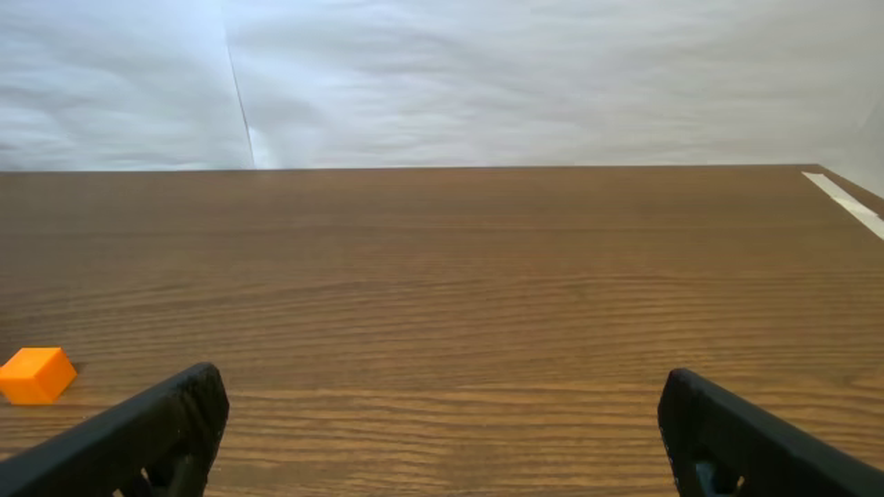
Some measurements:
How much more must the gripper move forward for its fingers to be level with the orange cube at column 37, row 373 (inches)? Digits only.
5.6

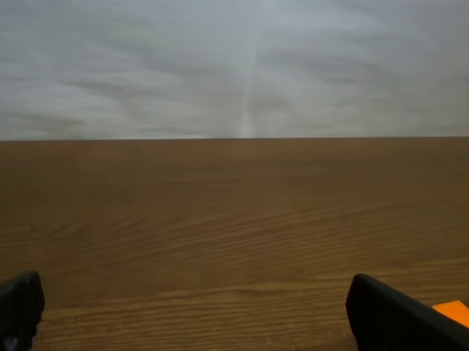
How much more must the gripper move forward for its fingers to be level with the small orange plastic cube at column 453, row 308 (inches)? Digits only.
6.7

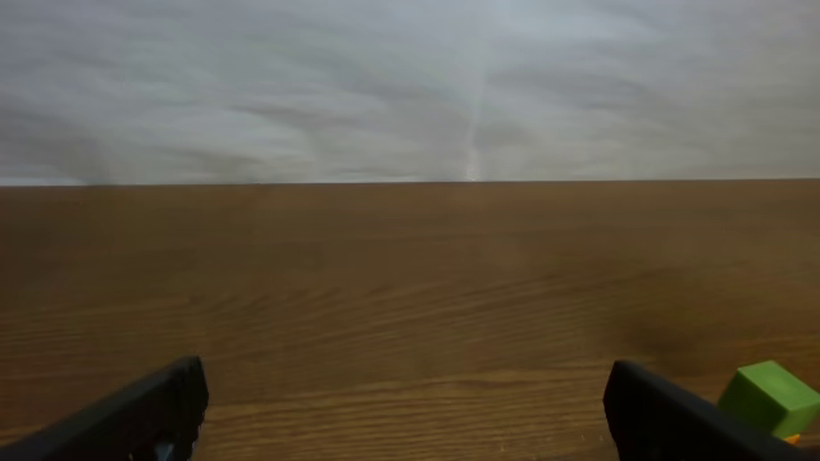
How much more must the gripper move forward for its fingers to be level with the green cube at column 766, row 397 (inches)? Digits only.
3.7

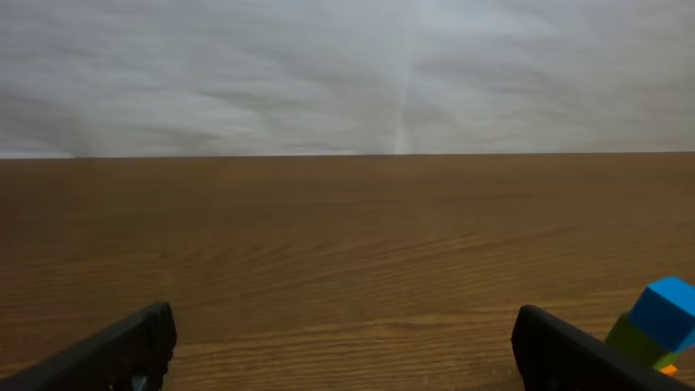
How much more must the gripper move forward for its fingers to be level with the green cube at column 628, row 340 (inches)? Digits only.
3.9

